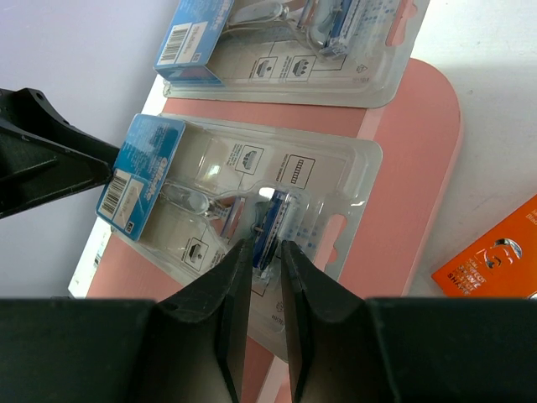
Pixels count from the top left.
How much further along its pointing direction must the tool tip go to reach the level of the orange pack at [497, 266] (millimetres)? Just the number.
Answer: 38
How far should you strafe to line up with the orange pack at [497, 266] (millimetres)? Just the number. Positive means right.
Answer: 175
